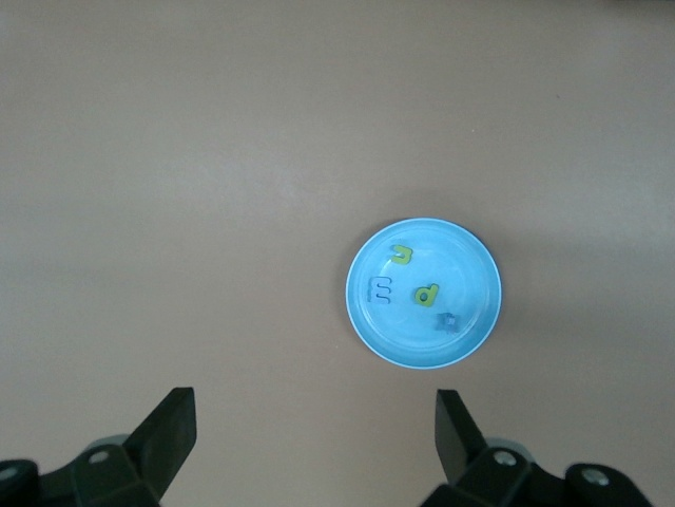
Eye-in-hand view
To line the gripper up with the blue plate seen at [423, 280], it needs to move 4.8 in to the right.
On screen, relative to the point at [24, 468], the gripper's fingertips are higher.
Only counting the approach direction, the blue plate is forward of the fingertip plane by 15.4 in.
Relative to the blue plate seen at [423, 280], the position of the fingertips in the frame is lower.
